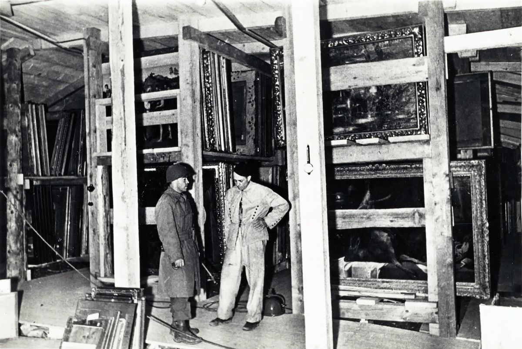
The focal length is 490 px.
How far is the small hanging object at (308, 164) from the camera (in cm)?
370.7
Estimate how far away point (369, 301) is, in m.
5.309
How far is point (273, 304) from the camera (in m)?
5.516
